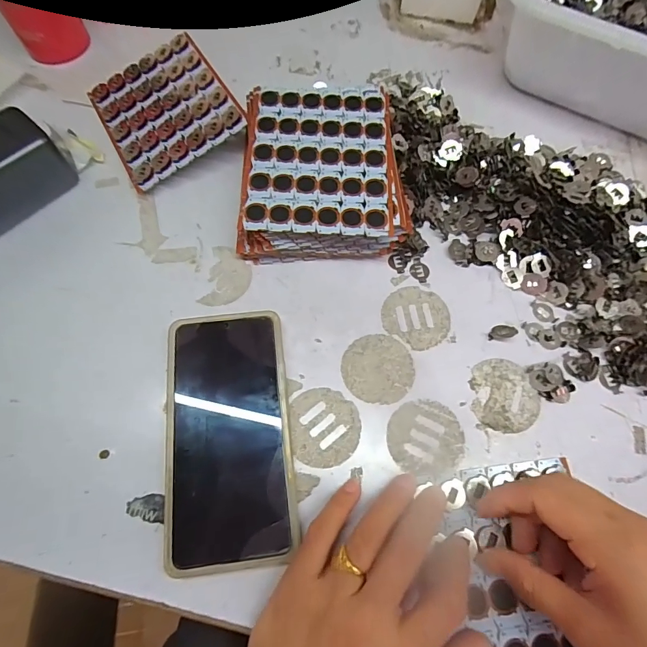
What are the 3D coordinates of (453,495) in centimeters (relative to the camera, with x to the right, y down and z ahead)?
(8.6, 11.4, 25.8)

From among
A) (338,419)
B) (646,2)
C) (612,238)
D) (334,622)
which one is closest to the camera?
(334,622)

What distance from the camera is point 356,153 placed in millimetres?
322

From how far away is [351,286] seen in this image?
1.052 feet

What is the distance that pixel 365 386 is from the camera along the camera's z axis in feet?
0.953

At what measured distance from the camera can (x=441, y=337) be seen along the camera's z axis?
1.005 feet

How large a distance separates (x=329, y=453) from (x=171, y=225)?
232 mm

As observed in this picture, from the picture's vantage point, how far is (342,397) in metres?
0.286

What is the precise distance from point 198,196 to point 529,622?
0.395 m

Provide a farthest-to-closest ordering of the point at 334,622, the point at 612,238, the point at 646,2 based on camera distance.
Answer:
the point at 646,2, the point at 612,238, the point at 334,622

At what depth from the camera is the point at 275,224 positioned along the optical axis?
29.2cm

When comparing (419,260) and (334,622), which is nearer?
(334,622)

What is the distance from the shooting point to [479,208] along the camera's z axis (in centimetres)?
34.9

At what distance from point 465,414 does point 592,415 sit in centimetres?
9.4

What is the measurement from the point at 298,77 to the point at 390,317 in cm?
28.5

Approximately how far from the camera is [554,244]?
1.042ft

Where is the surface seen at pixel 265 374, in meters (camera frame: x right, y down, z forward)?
(-0.041, 0.037, 0.279)

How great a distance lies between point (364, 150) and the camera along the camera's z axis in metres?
0.323

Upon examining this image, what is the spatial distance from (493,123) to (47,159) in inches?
16.23

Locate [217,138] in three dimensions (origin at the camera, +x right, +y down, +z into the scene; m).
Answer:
(-0.092, -0.162, 0.340)

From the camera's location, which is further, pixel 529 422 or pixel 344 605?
pixel 529 422

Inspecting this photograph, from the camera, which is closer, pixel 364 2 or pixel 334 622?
pixel 334 622

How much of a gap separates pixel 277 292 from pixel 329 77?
0.258 meters
